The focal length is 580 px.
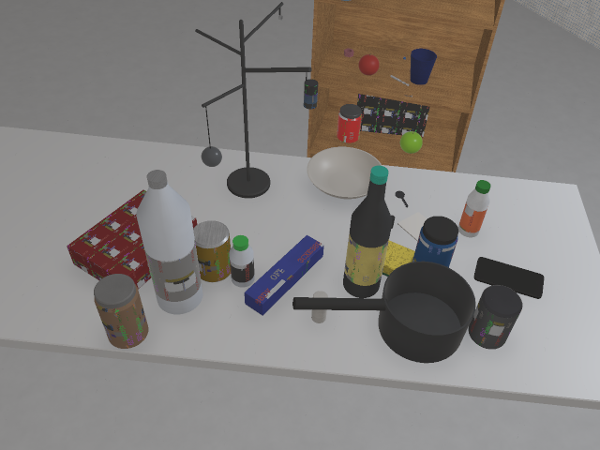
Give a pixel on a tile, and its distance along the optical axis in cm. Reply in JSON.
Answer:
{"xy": [412, 224], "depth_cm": 130.8}

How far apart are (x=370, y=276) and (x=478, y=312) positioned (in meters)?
0.211

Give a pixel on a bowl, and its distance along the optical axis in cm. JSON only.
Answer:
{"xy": [341, 172], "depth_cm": 142.9}

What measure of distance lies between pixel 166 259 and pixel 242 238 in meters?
0.163

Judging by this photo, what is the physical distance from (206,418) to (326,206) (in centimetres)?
81.4

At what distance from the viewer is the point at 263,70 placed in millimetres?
1133

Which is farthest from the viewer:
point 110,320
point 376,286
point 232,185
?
point 232,185

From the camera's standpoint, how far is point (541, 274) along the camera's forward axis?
3.958 feet

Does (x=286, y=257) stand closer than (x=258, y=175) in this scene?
Yes

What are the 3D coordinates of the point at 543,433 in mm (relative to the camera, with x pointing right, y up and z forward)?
(743, -638, 1726)

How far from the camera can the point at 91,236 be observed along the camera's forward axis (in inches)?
46.49

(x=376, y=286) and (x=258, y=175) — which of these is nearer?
(x=376, y=286)

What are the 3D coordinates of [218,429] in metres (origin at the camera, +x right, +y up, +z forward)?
(-0.240, -0.606, 1.718)

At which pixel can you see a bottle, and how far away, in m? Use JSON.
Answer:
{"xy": [170, 246], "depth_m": 0.986}

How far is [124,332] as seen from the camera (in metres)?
1.024

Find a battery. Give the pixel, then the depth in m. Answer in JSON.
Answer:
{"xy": [310, 94], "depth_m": 1.083}

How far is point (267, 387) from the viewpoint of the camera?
1818 mm

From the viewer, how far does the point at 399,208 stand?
134.9 centimetres

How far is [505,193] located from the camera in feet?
4.585

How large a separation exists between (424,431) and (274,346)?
871mm

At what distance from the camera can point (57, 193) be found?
4.429ft
